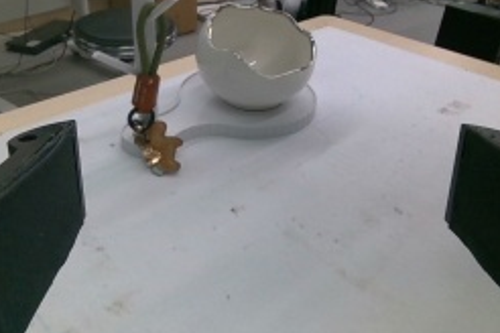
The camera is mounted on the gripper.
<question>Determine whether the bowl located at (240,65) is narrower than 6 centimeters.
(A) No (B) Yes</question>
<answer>A</answer>
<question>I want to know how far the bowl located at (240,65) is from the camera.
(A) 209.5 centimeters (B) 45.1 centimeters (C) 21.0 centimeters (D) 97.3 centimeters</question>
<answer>B</answer>
